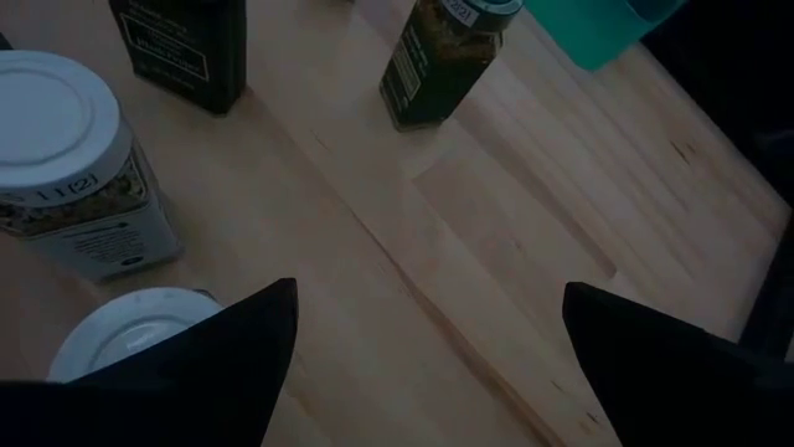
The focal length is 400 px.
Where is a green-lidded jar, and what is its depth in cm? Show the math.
Pixel: (448, 49)
Edges: (401, 34), (479, 75)
Apparent span = √((479 - 401)² + (75 - 34)²) = 88 px
Physical span ≈ 5.2 cm
Distance from the camera = focal length · physical span / apparent span = 400 · 5.2 / 88 = 23.6 cm
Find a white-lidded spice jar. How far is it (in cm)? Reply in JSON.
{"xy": [81, 206], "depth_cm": 12.6}
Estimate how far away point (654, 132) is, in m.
0.39
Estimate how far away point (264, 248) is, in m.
0.23
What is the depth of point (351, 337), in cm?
22.6
